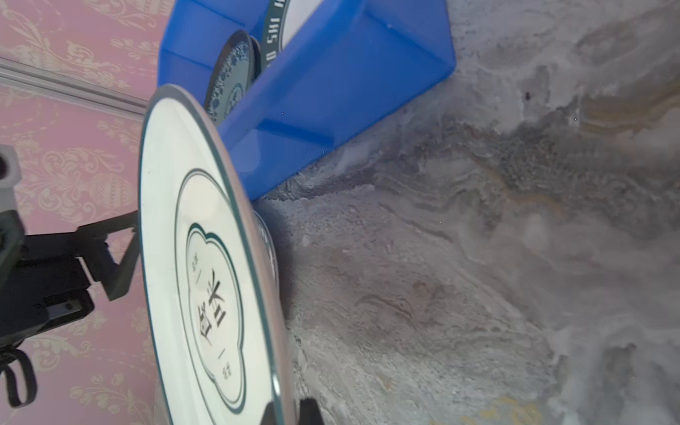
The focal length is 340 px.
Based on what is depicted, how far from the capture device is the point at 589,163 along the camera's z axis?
0.16 metres

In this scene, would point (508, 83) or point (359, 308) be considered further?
point (359, 308)

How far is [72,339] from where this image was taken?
1.979 ft

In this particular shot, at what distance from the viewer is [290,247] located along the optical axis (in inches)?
12.33

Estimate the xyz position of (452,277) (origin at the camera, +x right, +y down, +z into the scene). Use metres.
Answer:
(0.059, 0.033, 0.194)

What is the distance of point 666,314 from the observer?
0.445 feet

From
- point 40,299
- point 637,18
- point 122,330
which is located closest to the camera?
point 637,18

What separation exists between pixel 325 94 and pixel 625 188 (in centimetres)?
14.1

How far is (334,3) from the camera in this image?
0.14 m

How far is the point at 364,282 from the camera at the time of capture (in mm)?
240

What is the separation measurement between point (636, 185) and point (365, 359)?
162 millimetres

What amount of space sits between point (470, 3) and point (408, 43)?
0.06m

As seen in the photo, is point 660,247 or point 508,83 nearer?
point 660,247

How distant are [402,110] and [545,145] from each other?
0.298 ft

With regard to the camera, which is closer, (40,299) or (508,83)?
(508,83)

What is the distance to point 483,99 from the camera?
0.643ft

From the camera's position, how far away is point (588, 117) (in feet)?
0.53

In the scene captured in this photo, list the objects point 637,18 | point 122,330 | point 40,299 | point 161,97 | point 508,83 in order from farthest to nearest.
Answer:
1. point 122,330
2. point 40,299
3. point 508,83
4. point 637,18
5. point 161,97

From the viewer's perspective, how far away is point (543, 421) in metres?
0.16

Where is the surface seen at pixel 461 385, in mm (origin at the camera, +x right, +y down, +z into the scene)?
(61, 84, 182)

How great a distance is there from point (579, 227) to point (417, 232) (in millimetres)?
77

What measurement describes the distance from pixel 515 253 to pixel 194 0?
1.366 ft

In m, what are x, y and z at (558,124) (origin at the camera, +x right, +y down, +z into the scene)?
(0.095, -0.036, 0.169)
